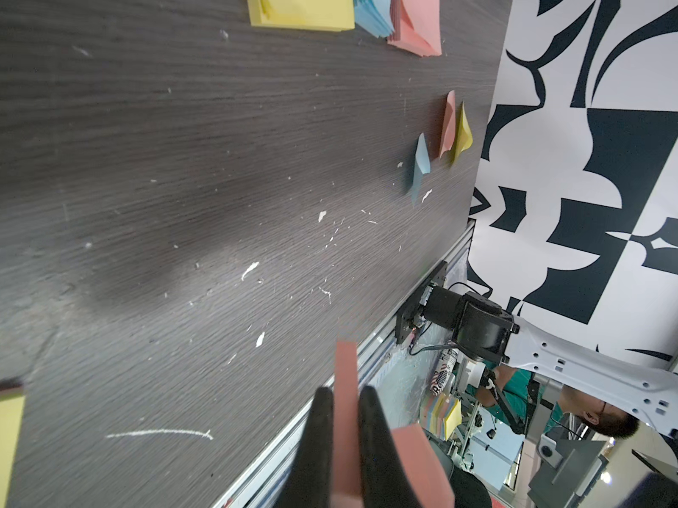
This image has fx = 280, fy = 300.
Between pixel column 532, row 23 and pixel column 252, row 260, which is further from where the shot was taken?
Pixel column 532, row 23
Find the distance between pixel column 19, row 40 and the camera. Roughly is fine.
About 4 inches
From where this photo was taken, how far away is pixel column 193, row 409? Roughly is fine.
About 8 inches
